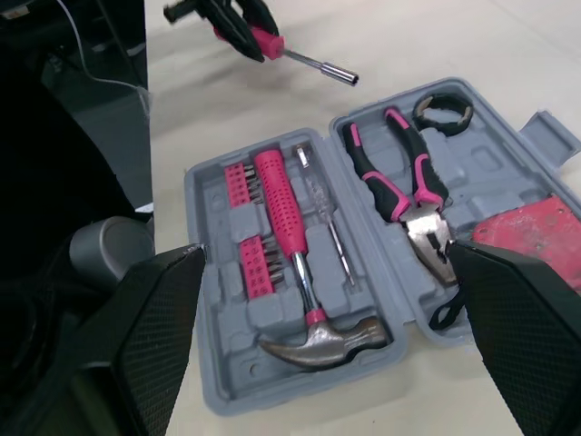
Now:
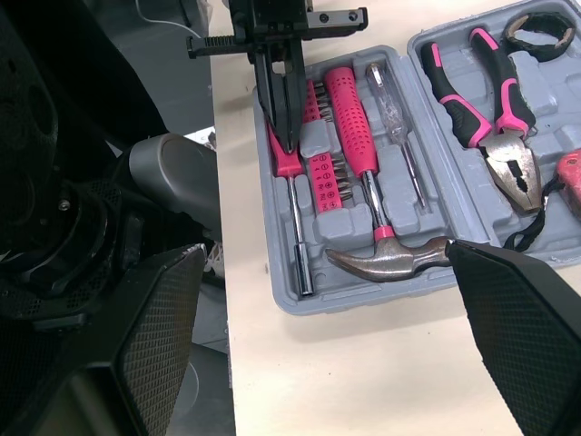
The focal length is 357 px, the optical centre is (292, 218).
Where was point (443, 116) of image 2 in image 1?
[365, 193]
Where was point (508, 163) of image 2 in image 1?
[428, 235]
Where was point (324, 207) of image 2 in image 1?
[255, 293]
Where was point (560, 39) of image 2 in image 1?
[462, 116]
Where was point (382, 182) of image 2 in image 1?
[311, 262]
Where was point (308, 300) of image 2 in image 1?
[240, 398]
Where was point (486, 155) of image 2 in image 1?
[407, 229]
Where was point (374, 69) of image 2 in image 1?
[299, 150]
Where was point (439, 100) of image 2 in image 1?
[361, 177]
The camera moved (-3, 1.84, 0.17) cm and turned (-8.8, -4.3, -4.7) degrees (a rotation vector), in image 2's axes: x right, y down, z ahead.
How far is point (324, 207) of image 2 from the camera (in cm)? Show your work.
Same point in image 1: (255, 293)
Lens distortion: small
Corrected for the turn = (255, 293) rotated by (8.8, 4.3, 4.7) degrees = (279, 235)
Shift in x = 279 - 324 = -45 px
Pixels from centre = 279 - 292 = -13 px
Depth = (focal length · move right - pixels from centre · move ahead) / shift = (357 · (-3) - (-13) · 0.17) / (-45) = (-1071 - (-2.21)) / (-45) = -1068.79 / (-45) = 23.8 cm
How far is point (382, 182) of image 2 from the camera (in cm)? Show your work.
Same point in image 1: (311, 262)
Lens distortion: small
Corrected for the turn = (311, 262) rotated by (8.8, 4.3, 4.7) degrees = (336, 210)
Shift in x = 336 - 382 = -46 px
Pixels from centre = 336 - 292 = 44 px
Depth = (focal length · move right - pixels from centre · move ahead) / shift = (357 · (-3) - 44 · 0.17) / (-46) = (-1071 - 7.48) / (-46) = -1078.48 / (-46) = 23.4 cm
